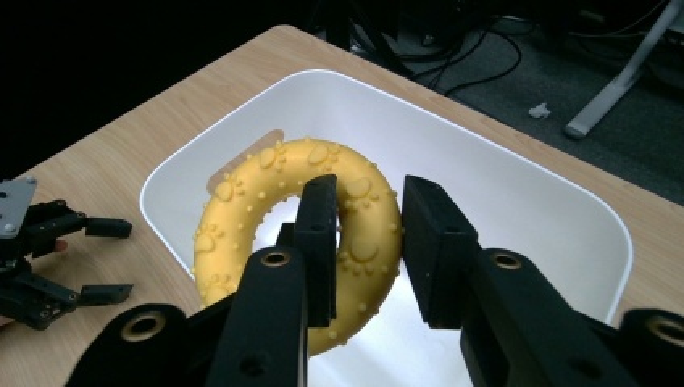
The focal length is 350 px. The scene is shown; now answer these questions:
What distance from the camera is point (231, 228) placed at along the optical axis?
0.111m

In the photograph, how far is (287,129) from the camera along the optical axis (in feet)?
1.018

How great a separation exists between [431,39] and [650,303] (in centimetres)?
150.2

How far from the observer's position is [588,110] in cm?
123.8

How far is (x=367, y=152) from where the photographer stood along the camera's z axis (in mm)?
322

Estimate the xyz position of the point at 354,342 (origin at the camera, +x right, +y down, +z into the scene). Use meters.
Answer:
(0.011, 0.128, 0.299)

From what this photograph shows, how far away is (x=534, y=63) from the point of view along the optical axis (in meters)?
1.469

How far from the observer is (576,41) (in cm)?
153.2

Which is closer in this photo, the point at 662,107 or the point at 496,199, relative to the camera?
the point at 496,199

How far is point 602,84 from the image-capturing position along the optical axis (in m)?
1.361

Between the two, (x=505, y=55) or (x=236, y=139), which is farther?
(x=505, y=55)

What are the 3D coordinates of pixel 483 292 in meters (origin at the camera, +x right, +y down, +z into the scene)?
(0.027, 0.019, 0.067)

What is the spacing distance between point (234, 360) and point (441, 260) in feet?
0.151

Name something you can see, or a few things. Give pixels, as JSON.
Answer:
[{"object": "ring", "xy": [266, 200]}]

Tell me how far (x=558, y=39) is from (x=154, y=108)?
5.293 ft

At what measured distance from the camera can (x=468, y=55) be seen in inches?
60.53

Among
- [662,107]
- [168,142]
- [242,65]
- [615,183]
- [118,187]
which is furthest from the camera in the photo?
[662,107]

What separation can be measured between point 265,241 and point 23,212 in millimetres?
193
